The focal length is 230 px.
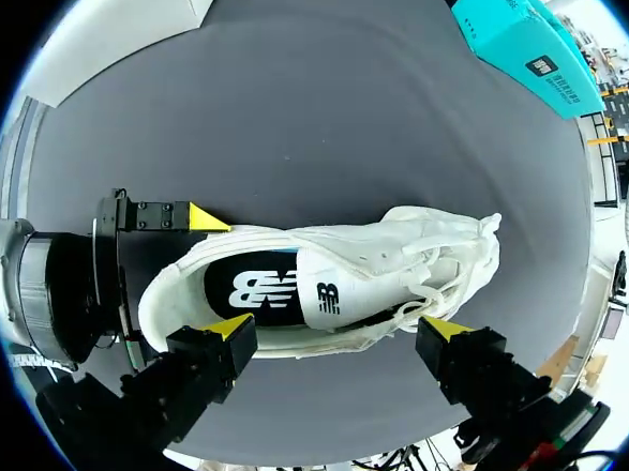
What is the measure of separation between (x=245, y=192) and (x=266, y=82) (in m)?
0.113

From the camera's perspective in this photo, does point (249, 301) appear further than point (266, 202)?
No

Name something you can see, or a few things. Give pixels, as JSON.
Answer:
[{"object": "tongue", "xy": [329, 291]}]

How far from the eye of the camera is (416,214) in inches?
7.38

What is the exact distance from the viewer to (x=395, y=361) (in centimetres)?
22.1

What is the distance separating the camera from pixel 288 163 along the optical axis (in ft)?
0.634

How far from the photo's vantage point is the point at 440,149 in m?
0.205

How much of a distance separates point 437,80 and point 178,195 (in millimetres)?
317

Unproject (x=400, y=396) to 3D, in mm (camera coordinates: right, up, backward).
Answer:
(108, -217, -228)

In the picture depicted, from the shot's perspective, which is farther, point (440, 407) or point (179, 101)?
point (440, 407)

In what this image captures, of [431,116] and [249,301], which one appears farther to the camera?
[431,116]

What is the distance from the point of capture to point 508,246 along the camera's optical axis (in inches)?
8.90

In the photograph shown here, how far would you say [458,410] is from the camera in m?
0.250

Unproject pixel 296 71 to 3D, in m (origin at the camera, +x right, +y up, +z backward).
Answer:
(-0.023, 0.167, -0.185)

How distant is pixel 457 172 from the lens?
20.9 cm

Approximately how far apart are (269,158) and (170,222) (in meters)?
0.101

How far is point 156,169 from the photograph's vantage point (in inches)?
7.13

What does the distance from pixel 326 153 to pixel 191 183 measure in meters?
0.130
